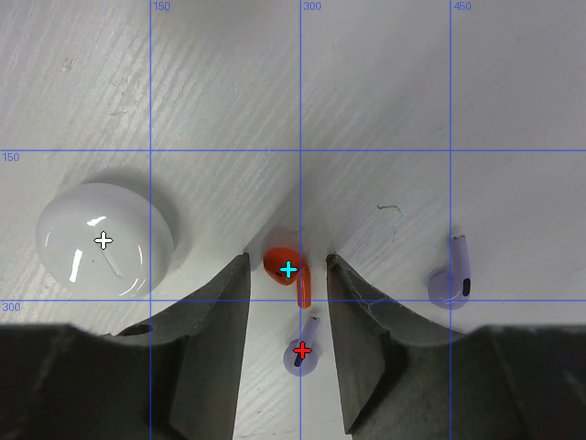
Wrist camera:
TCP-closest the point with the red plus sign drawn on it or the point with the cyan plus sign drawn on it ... point with the cyan plus sign drawn on it
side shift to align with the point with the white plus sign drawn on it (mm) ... left: 66
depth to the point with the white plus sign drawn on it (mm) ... 127
